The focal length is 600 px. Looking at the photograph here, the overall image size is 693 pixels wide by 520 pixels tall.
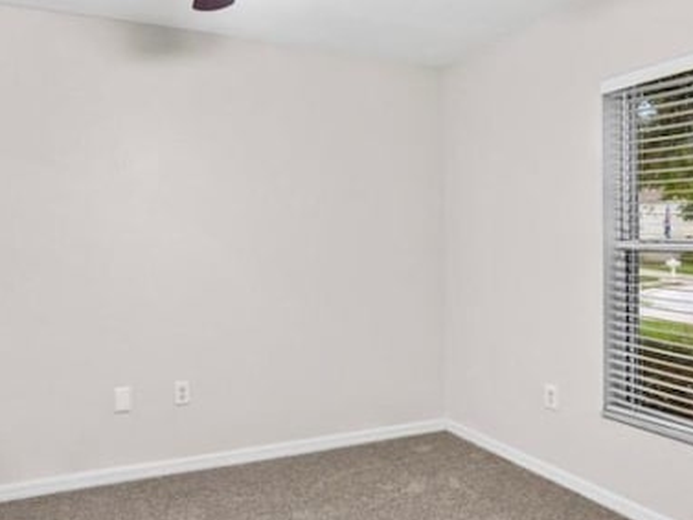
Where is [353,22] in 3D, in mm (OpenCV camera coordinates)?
(31, -1179, 2965)

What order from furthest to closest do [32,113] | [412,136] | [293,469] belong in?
[412,136] → [293,469] → [32,113]

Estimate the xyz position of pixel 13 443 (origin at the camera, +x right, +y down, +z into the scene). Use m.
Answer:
(-1.53, 0.84, 2.65)

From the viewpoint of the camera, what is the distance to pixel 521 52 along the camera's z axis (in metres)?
3.21

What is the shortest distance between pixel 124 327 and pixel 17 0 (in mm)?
1579

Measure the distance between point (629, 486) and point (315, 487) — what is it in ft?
4.47

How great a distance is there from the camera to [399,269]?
3.66m

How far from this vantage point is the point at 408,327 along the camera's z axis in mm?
3708

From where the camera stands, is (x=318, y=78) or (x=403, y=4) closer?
(x=403, y=4)

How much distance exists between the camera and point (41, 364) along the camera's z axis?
270 cm

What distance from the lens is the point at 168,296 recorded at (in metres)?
2.98

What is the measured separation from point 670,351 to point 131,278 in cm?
244

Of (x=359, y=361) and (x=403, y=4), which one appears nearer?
(x=403, y=4)

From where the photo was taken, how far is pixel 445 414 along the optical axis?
3828mm

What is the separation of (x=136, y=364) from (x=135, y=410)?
23 centimetres

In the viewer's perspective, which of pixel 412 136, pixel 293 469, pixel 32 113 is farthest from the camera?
pixel 412 136

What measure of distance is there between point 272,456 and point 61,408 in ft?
3.72

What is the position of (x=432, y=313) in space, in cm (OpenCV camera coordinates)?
(52, 33, 379)

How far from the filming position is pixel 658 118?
2668mm

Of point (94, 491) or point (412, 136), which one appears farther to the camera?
point (412, 136)

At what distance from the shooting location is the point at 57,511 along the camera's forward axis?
2.53 meters

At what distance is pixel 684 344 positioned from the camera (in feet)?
8.57

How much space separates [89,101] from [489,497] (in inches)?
103
